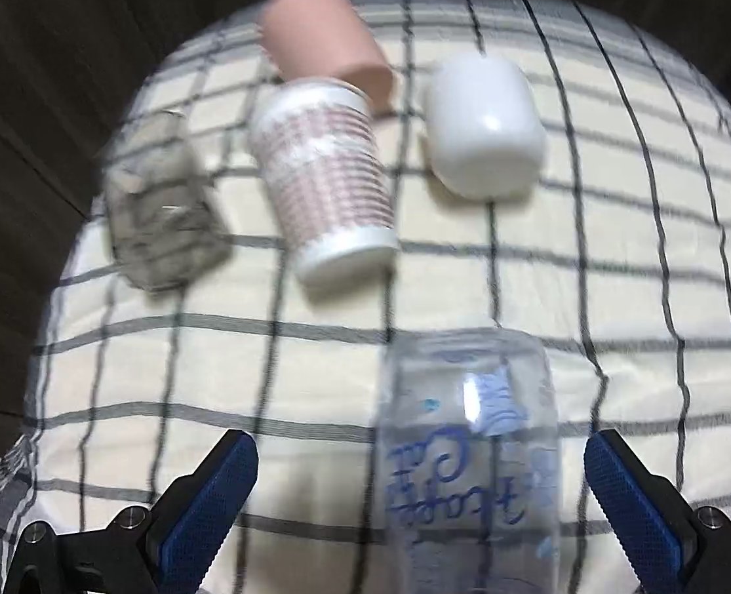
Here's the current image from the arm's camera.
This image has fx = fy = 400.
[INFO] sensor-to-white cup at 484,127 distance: 18.1 cm
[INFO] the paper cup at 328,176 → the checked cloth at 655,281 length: 19.8 cm
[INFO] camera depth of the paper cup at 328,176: 17.7 cm
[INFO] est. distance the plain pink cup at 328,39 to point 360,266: 15.2 cm
